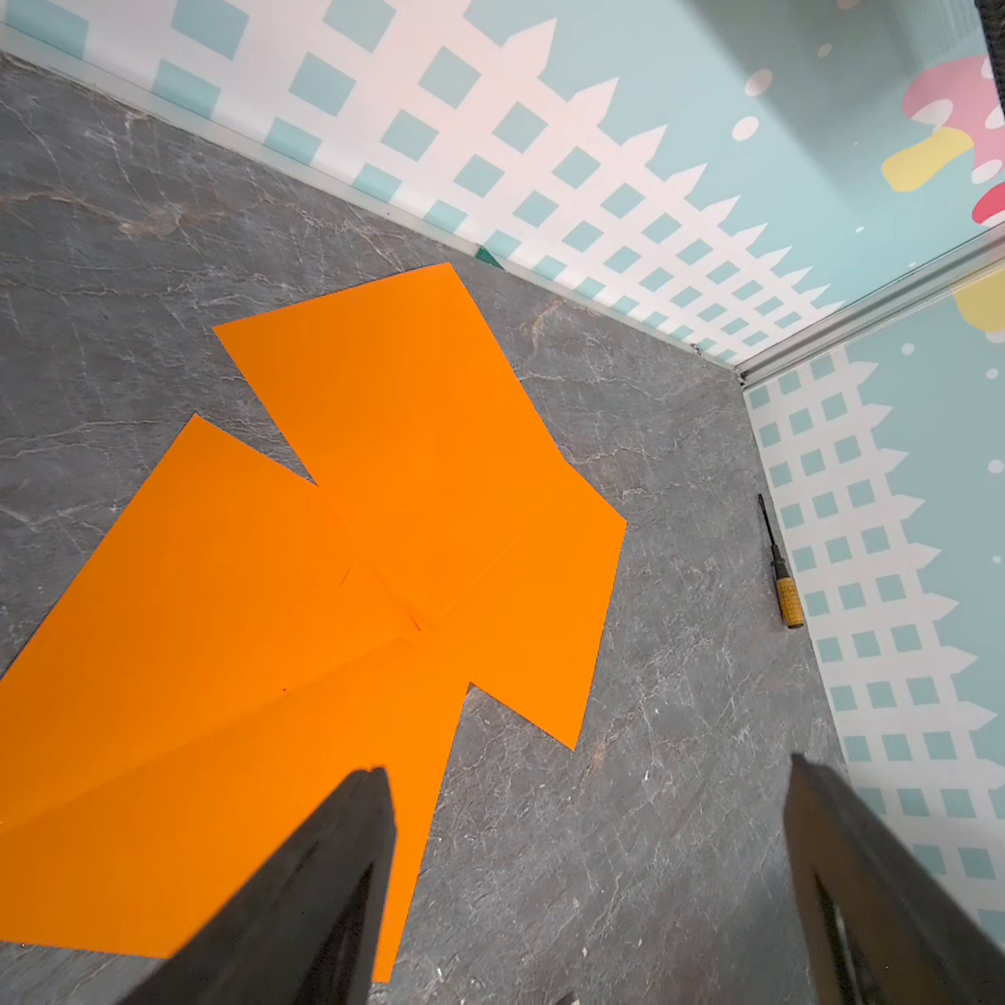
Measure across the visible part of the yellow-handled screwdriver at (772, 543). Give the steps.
True size: about 16.2 cm
Endpoints: (759, 493), (796, 627)
Size in the image = sqrt((796 - 759)^2 + (627 - 493)^2) = 139 px
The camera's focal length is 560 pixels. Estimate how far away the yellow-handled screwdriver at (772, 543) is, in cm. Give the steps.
Distance from the camera = focal length * true size / size in the image = 560 * 16.2 / 139 = 65.3 cm
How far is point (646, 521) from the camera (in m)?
0.531
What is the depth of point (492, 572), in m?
0.380
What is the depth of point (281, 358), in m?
0.317
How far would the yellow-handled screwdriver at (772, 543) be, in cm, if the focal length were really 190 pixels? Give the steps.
Distance from the camera = focal length * true size / size in the image = 190 * 16.2 / 139 = 22.1 cm
